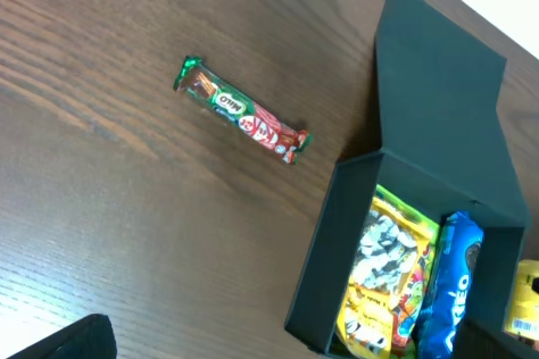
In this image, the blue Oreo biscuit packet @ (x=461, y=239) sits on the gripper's right.
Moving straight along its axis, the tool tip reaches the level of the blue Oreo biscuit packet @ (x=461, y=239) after 27.8 centimeters.
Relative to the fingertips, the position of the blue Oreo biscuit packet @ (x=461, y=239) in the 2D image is higher.
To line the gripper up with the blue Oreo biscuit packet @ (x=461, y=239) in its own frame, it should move 19.9 centimeters right and 14.1 centimeters down.
